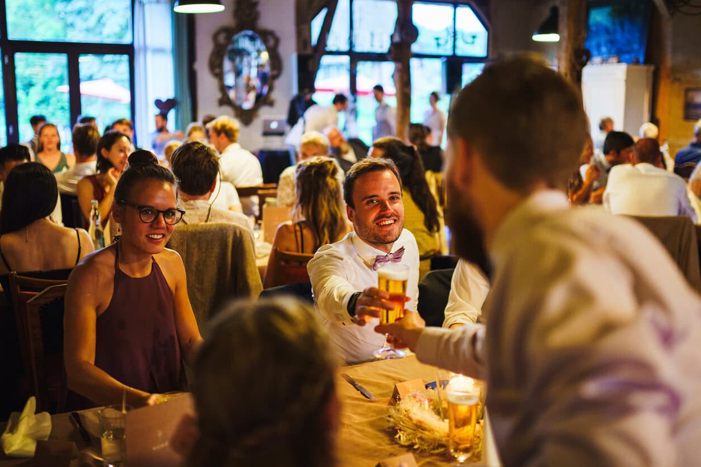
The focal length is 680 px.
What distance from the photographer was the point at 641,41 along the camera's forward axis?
40.6 ft

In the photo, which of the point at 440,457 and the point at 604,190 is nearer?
the point at 440,457

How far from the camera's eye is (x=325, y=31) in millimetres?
12817

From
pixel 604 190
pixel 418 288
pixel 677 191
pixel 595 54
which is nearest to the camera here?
pixel 418 288

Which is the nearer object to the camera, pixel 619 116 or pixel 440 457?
pixel 440 457

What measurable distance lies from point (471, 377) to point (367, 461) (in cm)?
34

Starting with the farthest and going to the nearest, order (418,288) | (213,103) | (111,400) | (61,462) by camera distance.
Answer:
1. (213,103)
2. (418,288)
3. (111,400)
4. (61,462)

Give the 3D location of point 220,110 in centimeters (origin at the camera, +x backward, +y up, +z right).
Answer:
(-1108, 202, -213)

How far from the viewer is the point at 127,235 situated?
83.7 inches

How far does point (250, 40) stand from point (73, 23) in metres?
2.75

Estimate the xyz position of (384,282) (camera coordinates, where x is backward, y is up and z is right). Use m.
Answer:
(-1.68, -0.12, 0.08)

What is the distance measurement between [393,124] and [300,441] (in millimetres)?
10961

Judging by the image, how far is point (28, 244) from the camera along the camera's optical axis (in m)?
3.00

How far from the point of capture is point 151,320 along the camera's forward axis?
216 centimetres

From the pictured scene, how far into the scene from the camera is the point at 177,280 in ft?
7.49

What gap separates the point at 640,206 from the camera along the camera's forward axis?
5206 mm

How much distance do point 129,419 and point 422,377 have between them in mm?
992

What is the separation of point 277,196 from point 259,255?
133 centimetres

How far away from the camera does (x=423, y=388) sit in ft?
5.70

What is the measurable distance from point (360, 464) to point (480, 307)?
112 centimetres

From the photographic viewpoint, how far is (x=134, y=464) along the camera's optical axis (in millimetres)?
1182

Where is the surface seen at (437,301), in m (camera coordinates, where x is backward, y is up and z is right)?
(-2.79, -0.28, 0.36)

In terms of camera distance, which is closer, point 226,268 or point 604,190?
point 226,268
